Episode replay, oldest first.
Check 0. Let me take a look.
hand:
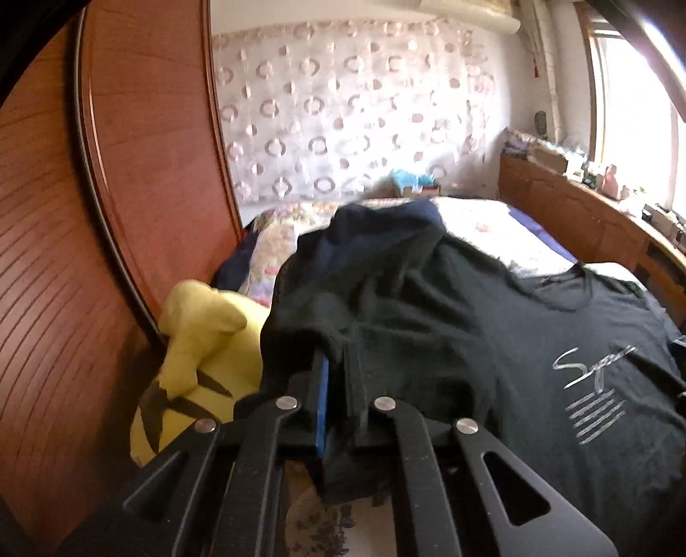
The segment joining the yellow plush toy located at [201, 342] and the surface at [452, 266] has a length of 32.6 cm.
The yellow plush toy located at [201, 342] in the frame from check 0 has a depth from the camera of 33.4 cm.
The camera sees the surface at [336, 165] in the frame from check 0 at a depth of 175.9 cm.
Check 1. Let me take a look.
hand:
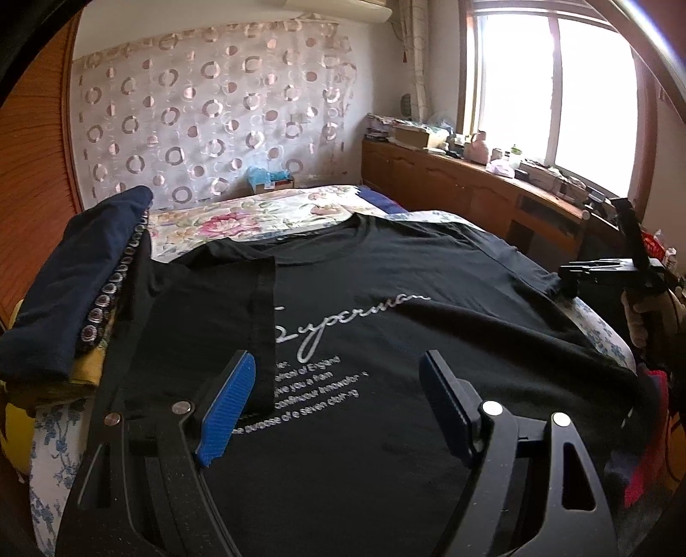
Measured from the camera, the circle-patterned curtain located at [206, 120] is 139.7 cm away.
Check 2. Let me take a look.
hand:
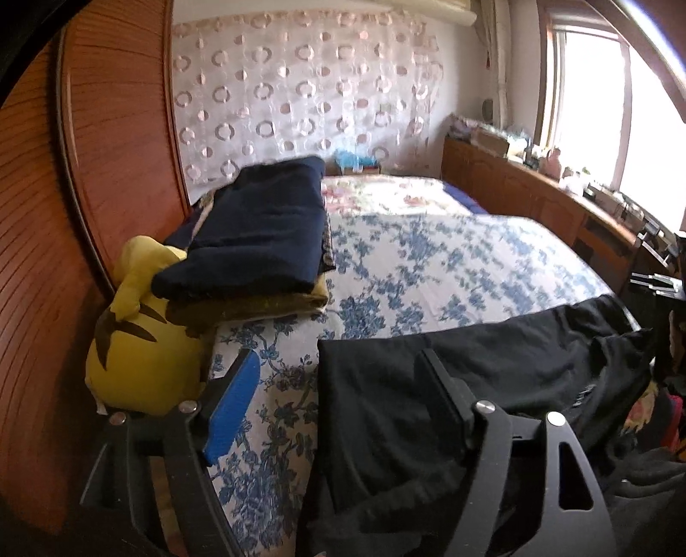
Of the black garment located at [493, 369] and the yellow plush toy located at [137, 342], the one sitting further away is the yellow plush toy.
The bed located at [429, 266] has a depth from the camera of 32.7 cm.
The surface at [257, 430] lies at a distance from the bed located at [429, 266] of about 27.3 cm.
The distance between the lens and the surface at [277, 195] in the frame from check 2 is 30.4 cm.
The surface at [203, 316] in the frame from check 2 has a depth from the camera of 23.1 cm.
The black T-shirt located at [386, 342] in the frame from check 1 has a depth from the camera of 21.3 cm.
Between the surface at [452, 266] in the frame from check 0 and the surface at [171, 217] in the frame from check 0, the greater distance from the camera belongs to the surface at [171, 217] in the frame from check 0.
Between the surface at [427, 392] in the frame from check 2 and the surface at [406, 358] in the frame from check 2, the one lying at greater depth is the surface at [406, 358] in the frame from check 2.
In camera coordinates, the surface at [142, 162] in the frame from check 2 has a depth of 63.0 cm.
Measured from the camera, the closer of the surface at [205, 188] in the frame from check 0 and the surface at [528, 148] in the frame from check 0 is the surface at [205, 188] in the frame from check 0.
